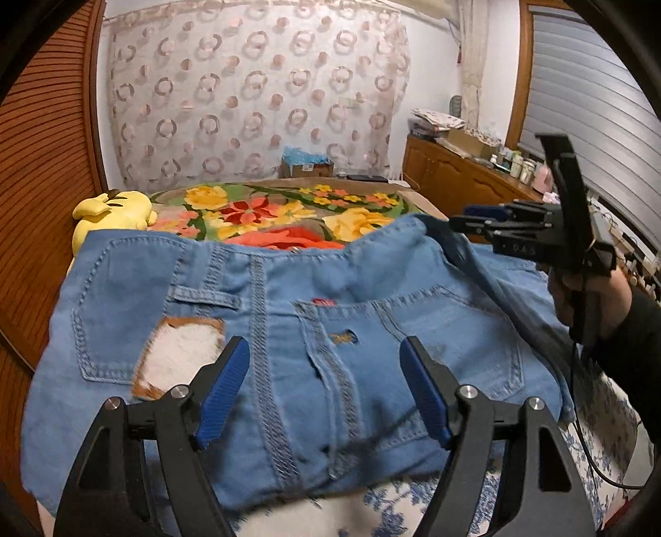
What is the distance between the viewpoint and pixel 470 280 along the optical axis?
9.28 inches

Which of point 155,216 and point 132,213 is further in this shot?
point 155,216

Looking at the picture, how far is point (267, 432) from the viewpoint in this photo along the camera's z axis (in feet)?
0.39

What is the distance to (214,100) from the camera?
1.29 meters

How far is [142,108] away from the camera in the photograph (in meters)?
1.12

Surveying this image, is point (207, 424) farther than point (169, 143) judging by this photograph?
No

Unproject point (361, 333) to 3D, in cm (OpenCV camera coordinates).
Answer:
(3.0, 4.3, 20.1)

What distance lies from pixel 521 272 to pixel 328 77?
180.3cm

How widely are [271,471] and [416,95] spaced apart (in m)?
2.37

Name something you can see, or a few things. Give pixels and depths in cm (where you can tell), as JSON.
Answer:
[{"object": "wooden cabinet", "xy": [455, 178], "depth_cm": 151.7}, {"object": "blue-patterned sheet", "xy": [397, 500]}]

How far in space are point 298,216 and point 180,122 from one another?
4.101 ft

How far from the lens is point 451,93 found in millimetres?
1645

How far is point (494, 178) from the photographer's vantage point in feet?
3.92

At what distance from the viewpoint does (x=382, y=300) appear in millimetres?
233

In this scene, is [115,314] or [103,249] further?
[103,249]

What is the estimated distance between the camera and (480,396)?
66 millimetres

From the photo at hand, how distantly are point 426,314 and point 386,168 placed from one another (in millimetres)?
2068

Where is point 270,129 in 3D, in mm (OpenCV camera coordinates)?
(-378, -1051, 1568)
